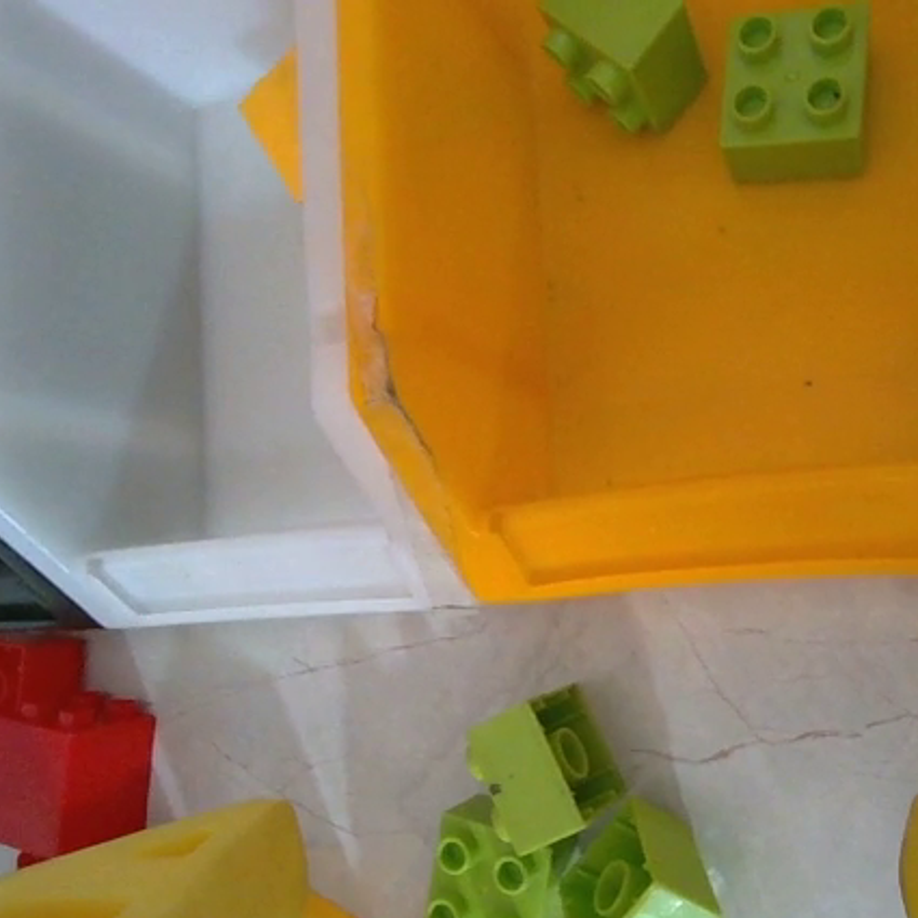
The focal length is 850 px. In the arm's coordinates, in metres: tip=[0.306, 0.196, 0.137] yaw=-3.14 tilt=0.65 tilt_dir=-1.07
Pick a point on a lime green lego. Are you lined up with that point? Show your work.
Lime green lego: pixel (627, 55)
Spot straight below the gripper: (767, 709)
Error right in the picture ≈ -0.021 m
Error up in the picture ≈ 0.150 m
Picture right, in the arm's axes = (cos(yaw), sin(yaw)) = (cos(-3.14), sin(-3.14)) = (-1.000, -0.002)
Picture up, in the arm's axes = (-sin(yaw), cos(yaw)) = (0.002, -1.000)
Move = error right × picture right + error up × picture up = -0.021 × (-1.000, -0.002) + 0.150 × (0.002, -1.000) = (0.021, -0.150) m
Goal = tip + move = (0.306, 0.196) + (0.021, -0.150) = (0.327, 0.046) m
Distance to move = √(0.021² + (-0.150)²) = 0.151 m
Lined up (within 0.02 m)? 0.151 ≥ 0.02, so no
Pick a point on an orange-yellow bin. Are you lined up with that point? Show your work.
Orange-yellow bin: pixel (642, 372)
Spot straight below the gripper: (767, 709)
Error right in the picture ≈ -0.028 m
Error up in the picture ≈ 0.085 m
Picture right, in the arm's axes = (cos(yaw), sin(yaw)) = (cos(-3.14), sin(-3.14)) = (-1.000, -0.002)
Picture up, in the arm's axes = (-sin(yaw), cos(yaw)) = (0.002, -1.000)
Move = error right × picture right + error up × picture up = -0.028 × (-1.000, -0.002) + 0.085 × (0.002, -1.000) = (0.028, -0.085) m
Goal = tip + move = (0.306, 0.196) + (0.028, -0.085) = (0.334, 0.111) m
Distance to move = √(0.028² + (-0.085)²) = 0.089 m
Lined up (within 0.02 m)? 0.089 ≥ 0.02, so no
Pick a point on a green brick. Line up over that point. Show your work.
Green brick: pixel (493, 895)
Spot straight below the gripper: (767, 709)
Error right in the picture ≈ -0.066 m
Error up in the picture ≈ -0.046 m
Picture right, in the arm's axes = (cos(yaw), sin(yaw)) = (cos(-3.14), sin(-3.14)) = (-1.000, -0.002)
Picture up, in the arm's axes = (-sin(yaw), cos(yaw)) = (0.002, -1.000)
Move = error right × picture right + error up × picture up = -0.066 × (-1.000, -0.002) + (-0.046) × (0.002, -1.000) = (0.066, 0.046) m
Goal = tip + move = (0.306, 0.196) + (0.066, 0.046) = (0.372, 0.242) m
Distance to move = √(0.066² + 0.046²) = 0.080 m
Lined up before the move (within 0.02 m)? 0.080 ≥ 0.02, so no
